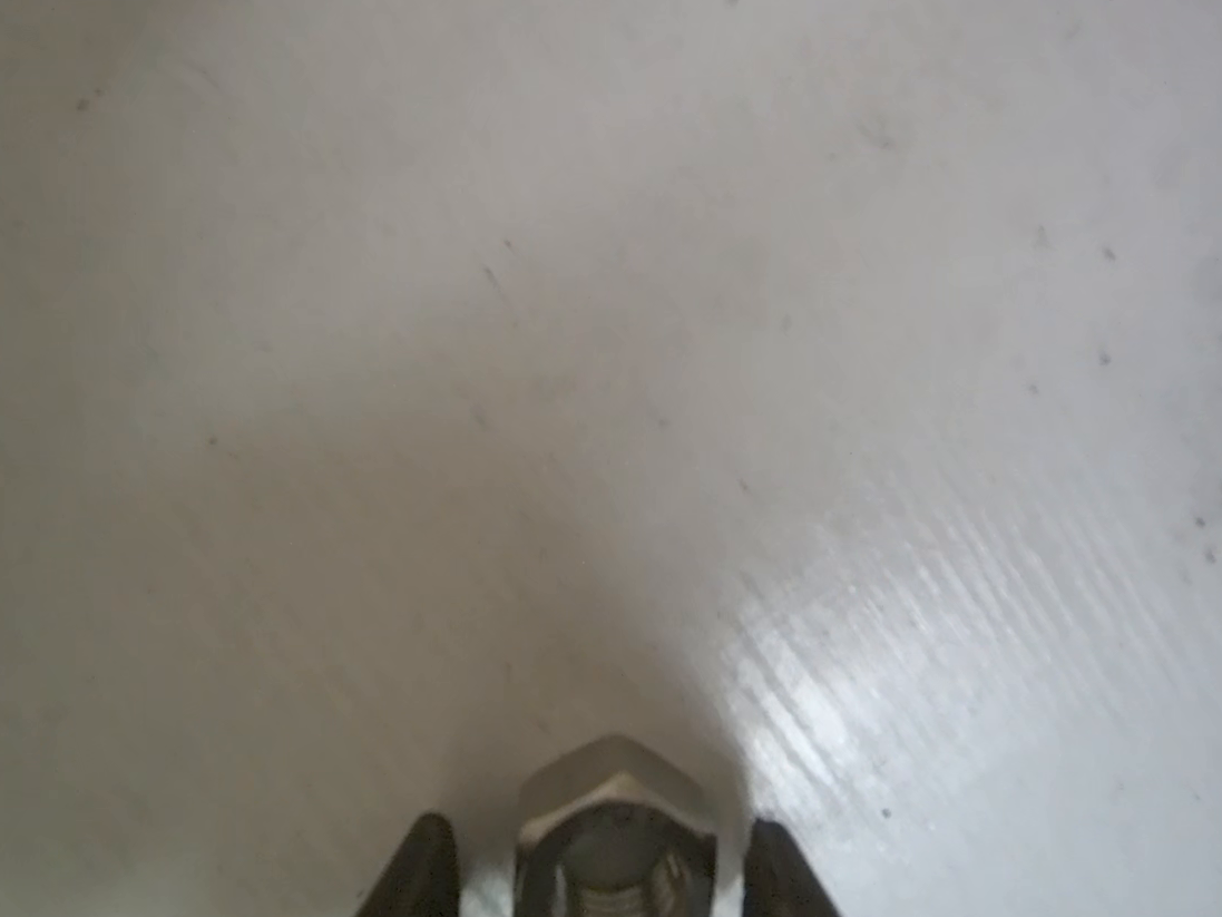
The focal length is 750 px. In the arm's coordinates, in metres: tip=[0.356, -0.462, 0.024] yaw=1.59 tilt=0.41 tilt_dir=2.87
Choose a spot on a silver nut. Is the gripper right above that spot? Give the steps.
Silver nut: pixel (614, 844)
Where the gripper would land: (610, 861)
Gap right in the image ≈ 0.000 m
Gap up in the image ≈ 0.003 m
Image right, in the arm's axes = (cos(yaw), sin(yaw)) = (cos(1.59), sin(1.59)) = (-0.019, 1.000)
Image up, in the arm's axes = (-sin(yaw), cos(yaw)) = (-1.000, -0.019)
Move = gap right · image right + gap up · image up = 0.000 · (-0.019, 1.000) + 0.003 · (-1.000, -0.019) = (-0.003, 0.000) m
New position = tip + move = (0.356, -0.462) + (-0.003, 0.000) = (0.353, -0.462) m
Length of the move = √((-0.003)² + 0.000²) = 0.003 m
Lined up (within 0.02 m)? 0.003 < 0.02, so yes
